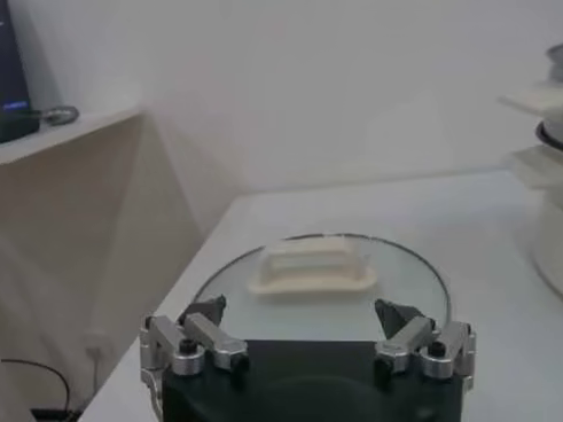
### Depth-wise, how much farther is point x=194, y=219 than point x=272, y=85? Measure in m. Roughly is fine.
About 0.13 metres.

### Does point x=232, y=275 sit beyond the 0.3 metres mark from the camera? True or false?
True.

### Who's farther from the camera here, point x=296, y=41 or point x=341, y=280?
Point x=296, y=41.

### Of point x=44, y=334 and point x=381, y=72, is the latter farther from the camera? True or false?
False.

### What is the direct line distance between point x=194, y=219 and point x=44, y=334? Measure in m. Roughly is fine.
About 0.60 metres.

